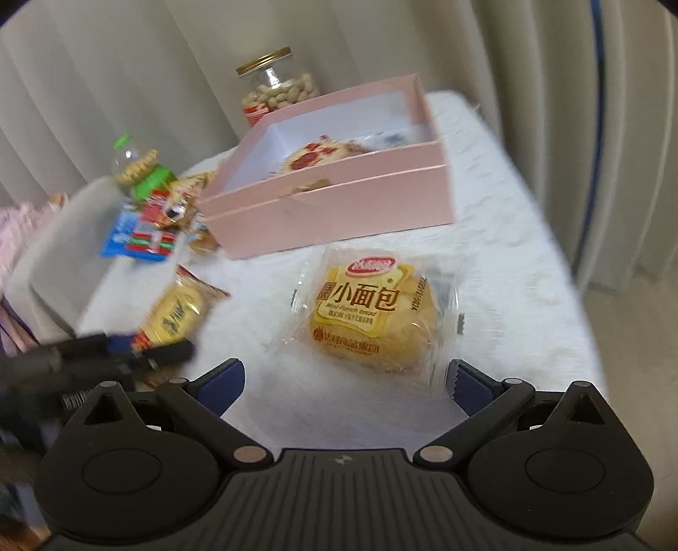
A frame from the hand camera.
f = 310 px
1. I want the depth gap: how far behind the round mini bread packet located at <373, 314> is the point at <287, 363>? Tell me briefly.
The point at <287, 363> is farther by 54 millimetres.
2. What's the distance from my viewpoint to the open pink box located at <339, 212>? Tell me briefly.
Approximately 228 millimetres.
3. So how far away from us is the point at <508, 224> in this picture? Tell me briefly.
Roughly 197 millimetres from the viewpoint.
4. What is the distance between the camera and the point at <454, 55>? Tell me briefly.
351 millimetres or so.
5. Estimate depth: the point at <487, 151>. Tell me briefly.
The camera is 265 millimetres from the point at <487, 151>.
6. What's the depth to the point at <144, 89>? Tell me briefly.
Maybe 422 millimetres.
7. depth of the point at <550, 200>
Tell me briefly.
Somewhere near 497 millimetres.
